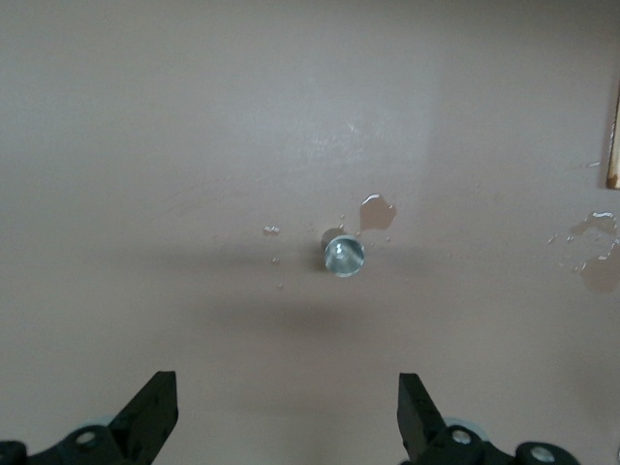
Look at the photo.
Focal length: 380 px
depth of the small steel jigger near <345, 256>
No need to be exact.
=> About 45 centimeters.
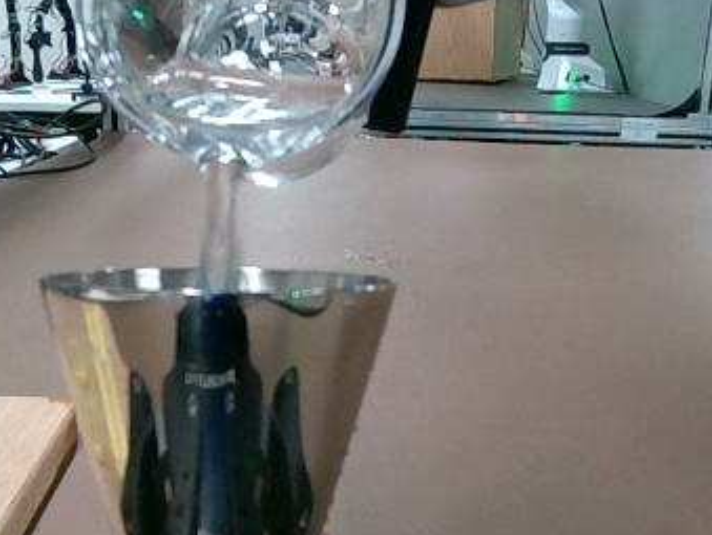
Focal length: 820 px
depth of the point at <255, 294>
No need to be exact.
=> About 10 centimeters.
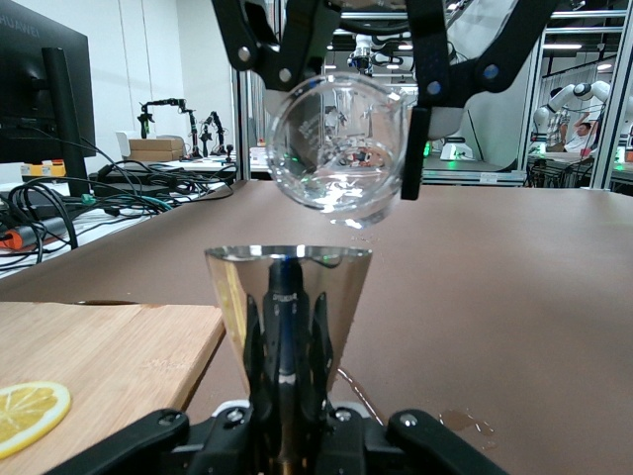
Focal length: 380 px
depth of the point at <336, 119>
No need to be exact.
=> About 21 centimeters.
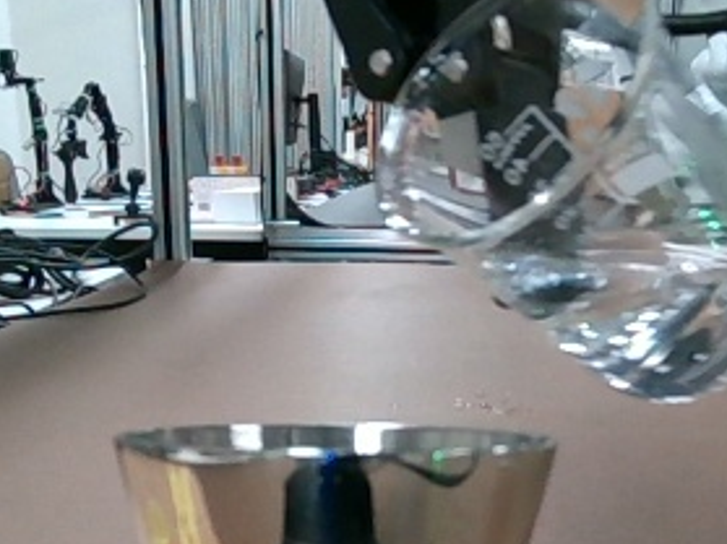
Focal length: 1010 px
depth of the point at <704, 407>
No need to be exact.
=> About 62 centimeters.
